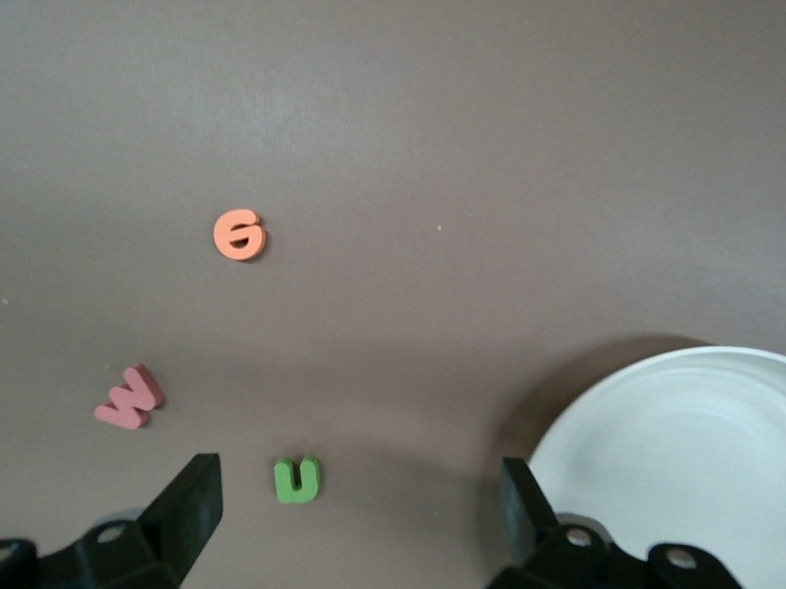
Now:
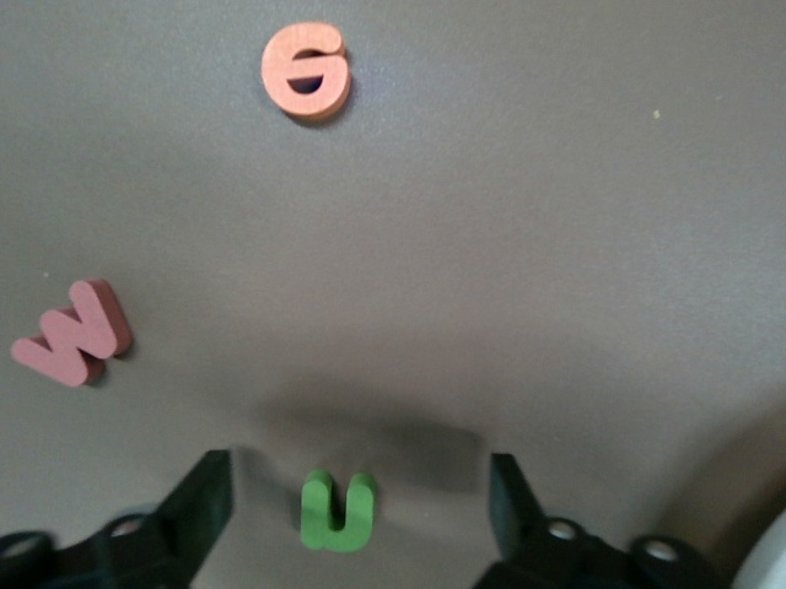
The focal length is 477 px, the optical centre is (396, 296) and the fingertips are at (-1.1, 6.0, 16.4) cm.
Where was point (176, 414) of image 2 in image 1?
[194, 436]
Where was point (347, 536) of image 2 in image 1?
[304, 492]
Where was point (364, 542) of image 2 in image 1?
[314, 495]
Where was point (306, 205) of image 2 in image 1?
[252, 306]
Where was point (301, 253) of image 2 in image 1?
[254, 333]
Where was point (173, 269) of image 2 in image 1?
[181, 353]
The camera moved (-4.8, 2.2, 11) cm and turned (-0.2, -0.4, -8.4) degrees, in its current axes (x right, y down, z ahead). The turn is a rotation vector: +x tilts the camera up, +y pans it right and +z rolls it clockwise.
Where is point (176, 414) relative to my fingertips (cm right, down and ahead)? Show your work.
Same point in image 1: (194, 436)
Lens distortion: small, but there's too little parallax to triangulate reliably
Depth by eye ≈ 15.8 cm
Right of the camera = (x - centre x) × depth / focal length = (176 - 396) × 15.8 / 477 = -7.3 cm
Down from the camera = (y - centre y) × depth / focal length = (414 - 296) × 15.8 / 477 = 3.9 cm
From the fingertips = (right, down, depth) - fingertips = (-7.3, 3.9, 15.8) - (-1.1, 6.0, 16.4) = (-6.2, -2.1, -0.6) cm
Between the fingers? no
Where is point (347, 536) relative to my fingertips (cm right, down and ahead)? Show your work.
Same point in image 1: (304, 492)
Lens distortion: small
With the camera's turn undone = (304, 492) rotated by (0.2, 0.4, 8.4) degrees = (280, 475)
Parallax in x = 280 - 347 = -67 px
Pixels from centre = 280 - 396 = -116 px
Depth = (focal length × move right - pixels from centre × move ahead) / parallax = (477 × (-4.8) - (-116) × 11) / (-67) = (-2289.6 - (-1276)) / (-67) = -1013.6 / (-67) = 15.1 cm
Right of the camera = (x - centre x) × depth / focal length = (347 - 396) × 15.1 / 477 = -1.6 cm
Down from the camera = (y - centre y) × depth / focal length = (536 - 296) × 15.1 / 477 = 7.6 cm
From the fingertips = (right, down, depth) - fingertips = (-1.6, 7.6, 15.1) - (-1.1, 6.0, 16.4) = (-0.5, 1.6, -1.3) cm
Between the fingers? maybe
